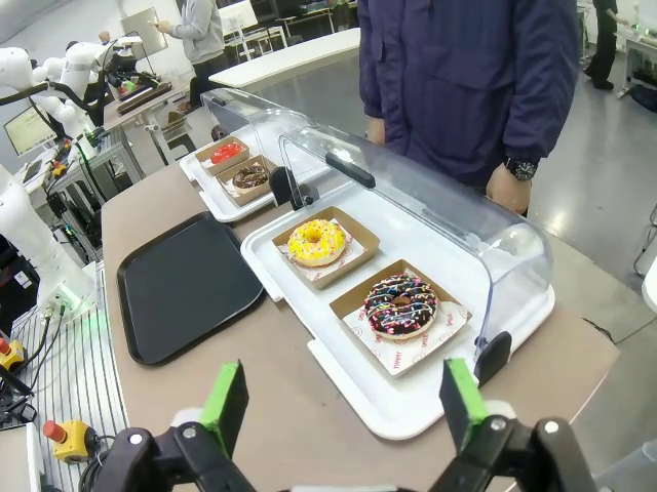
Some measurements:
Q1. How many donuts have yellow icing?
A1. Just one.

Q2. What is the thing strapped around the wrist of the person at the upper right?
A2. It is a dark wristwatch.

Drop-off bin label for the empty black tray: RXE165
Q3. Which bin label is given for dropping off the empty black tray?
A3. The empty black tray should go to the bin labelled RXE165.

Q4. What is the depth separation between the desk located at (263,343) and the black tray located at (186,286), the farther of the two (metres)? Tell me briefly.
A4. The black tray located at (186,286) sits 0.128 m further back.

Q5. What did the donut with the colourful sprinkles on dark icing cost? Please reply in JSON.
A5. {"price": null, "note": "can't tell the price from the photo"}

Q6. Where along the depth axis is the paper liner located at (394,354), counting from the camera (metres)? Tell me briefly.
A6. Its depth is about 0.433 m.

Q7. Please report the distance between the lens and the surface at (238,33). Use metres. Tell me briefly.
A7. Estimated at 3.515 m.

